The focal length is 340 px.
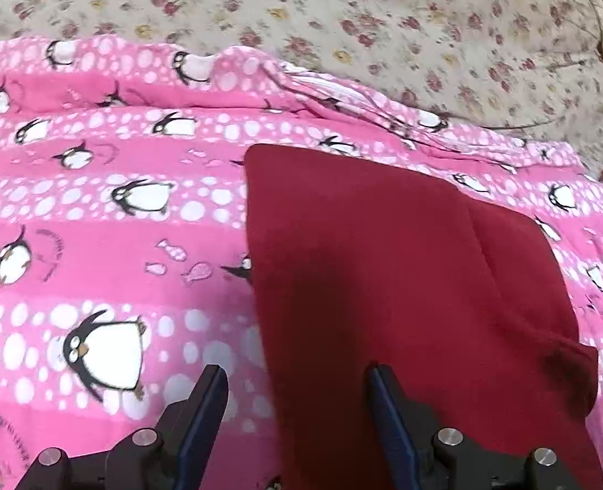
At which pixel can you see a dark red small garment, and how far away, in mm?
(408,312), 147 mm

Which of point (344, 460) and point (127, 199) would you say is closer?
point (344, 460)

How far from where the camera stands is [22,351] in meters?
0.140

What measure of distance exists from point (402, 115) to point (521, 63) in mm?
325

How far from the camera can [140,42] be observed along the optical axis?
1.116 ft

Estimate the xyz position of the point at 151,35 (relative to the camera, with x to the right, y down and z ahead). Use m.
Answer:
(-0.188, -0.275, 0.342)

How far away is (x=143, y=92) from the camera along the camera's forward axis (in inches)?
13.68

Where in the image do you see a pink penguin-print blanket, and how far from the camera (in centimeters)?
[52, 246], 19.5 centimeters

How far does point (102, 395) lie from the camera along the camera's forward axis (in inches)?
5.56

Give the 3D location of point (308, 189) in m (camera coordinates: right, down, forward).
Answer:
(0.004, -0.031, 0.187)

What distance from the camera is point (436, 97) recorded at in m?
0.427

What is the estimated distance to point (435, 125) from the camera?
0.430 m

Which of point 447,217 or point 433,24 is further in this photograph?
point 433,24

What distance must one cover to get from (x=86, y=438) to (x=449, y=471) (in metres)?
0.165

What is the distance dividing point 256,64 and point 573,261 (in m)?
0.461

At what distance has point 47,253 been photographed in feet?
0.621

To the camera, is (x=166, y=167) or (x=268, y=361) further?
(x=166, y=167)

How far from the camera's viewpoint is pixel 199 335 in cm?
17.8

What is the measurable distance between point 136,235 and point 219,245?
2.42 inches

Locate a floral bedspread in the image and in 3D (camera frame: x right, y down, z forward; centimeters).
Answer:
(299, 0), at (-0.2, -33.8, 37.4)
